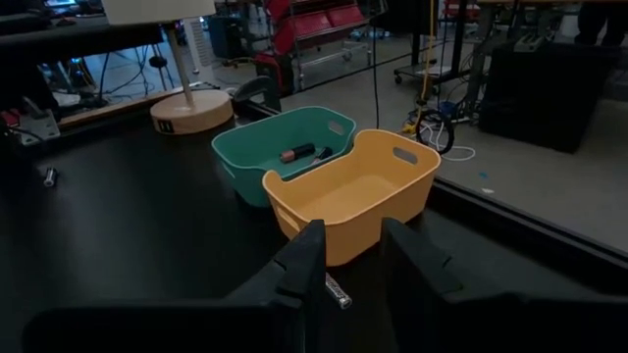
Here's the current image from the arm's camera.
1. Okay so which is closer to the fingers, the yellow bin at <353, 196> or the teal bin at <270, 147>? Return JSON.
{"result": "yellow bin"}
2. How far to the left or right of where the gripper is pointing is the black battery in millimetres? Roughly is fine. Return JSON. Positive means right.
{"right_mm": -33}
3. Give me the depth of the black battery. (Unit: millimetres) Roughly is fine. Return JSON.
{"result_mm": 432}
